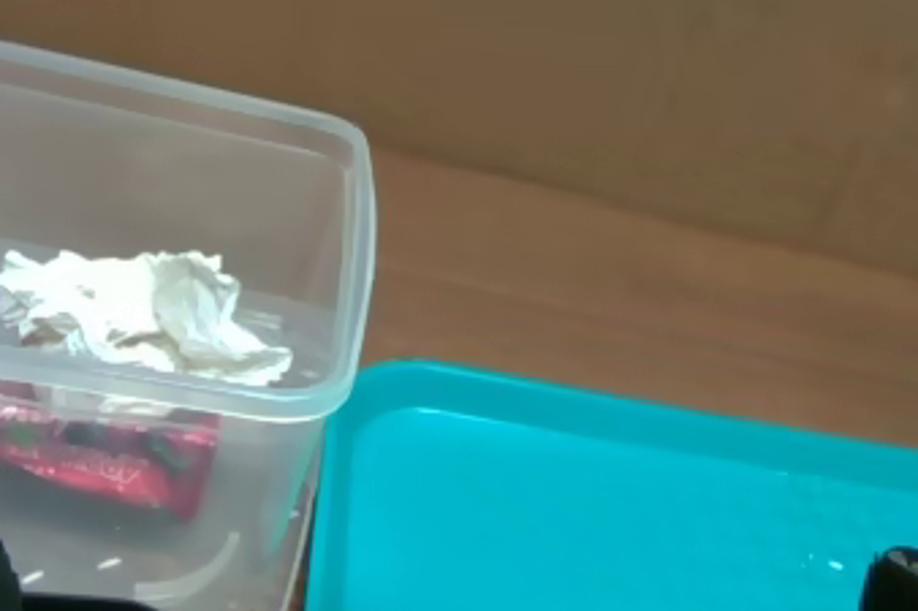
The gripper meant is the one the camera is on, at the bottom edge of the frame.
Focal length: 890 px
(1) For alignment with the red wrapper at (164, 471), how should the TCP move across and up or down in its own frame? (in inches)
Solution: To center the red wrapper at (164, 471) on the tool axis, the gripper moves 2.9 in to the left and 3.1 in down.
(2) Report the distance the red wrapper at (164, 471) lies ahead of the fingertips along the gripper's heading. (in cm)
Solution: Moving straight along its axis, the tool tip reaches the level of the red wrapper at (164, 471) after 11.7 cm.
